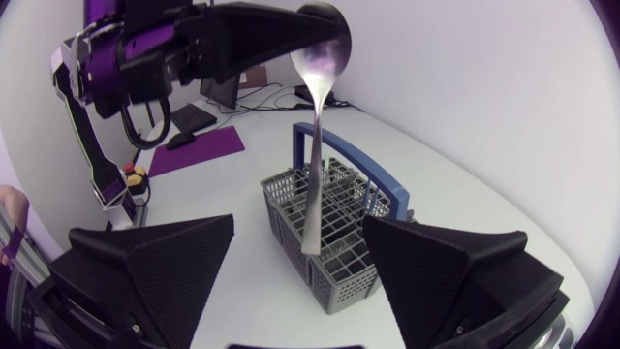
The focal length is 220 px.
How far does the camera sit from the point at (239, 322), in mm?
257 mm
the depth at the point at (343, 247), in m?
0.245 m
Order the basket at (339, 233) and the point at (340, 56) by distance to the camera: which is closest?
The point at (340, 56)
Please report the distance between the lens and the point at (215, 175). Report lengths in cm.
58.8 cm
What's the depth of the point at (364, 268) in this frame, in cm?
21.5 cm
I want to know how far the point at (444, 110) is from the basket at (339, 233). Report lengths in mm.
581 mm
